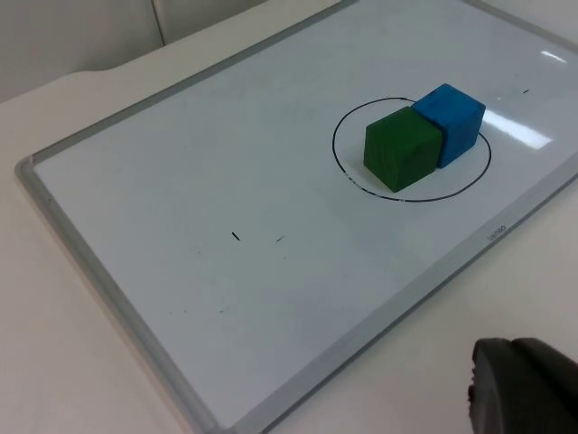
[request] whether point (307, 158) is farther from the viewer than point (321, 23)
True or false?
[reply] False.
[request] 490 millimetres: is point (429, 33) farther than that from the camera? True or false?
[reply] True.
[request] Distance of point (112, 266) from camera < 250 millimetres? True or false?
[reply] False.
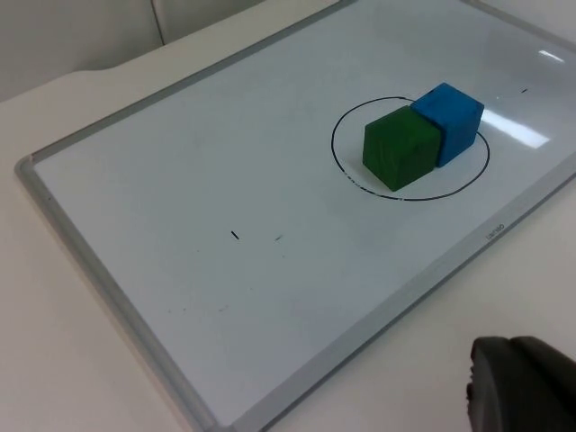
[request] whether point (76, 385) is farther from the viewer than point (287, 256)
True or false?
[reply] False.
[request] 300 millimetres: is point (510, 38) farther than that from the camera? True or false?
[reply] True.
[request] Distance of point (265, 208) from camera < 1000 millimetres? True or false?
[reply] True.
